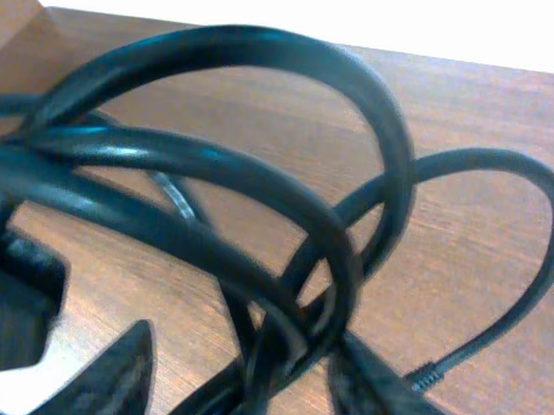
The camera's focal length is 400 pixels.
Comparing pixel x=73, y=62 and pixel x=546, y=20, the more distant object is pixel x=73, y=62.
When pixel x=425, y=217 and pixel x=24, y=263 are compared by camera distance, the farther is pixel x=425, y=217.
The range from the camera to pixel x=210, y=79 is 60 centimetres.
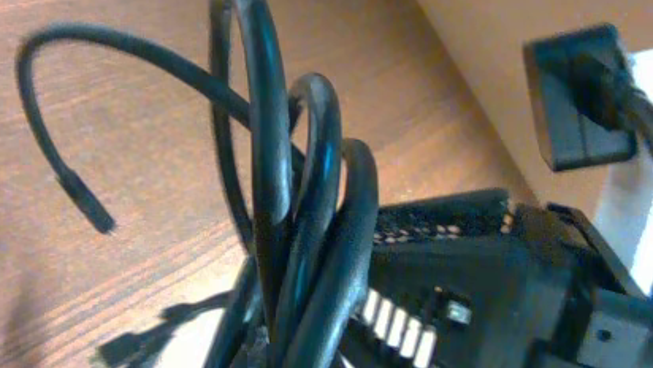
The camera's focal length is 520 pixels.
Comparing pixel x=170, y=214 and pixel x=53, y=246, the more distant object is pixel x=170, y=214.
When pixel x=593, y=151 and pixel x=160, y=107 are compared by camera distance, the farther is pixel x=160, y=107.
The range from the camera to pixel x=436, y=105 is 76 centimetres.
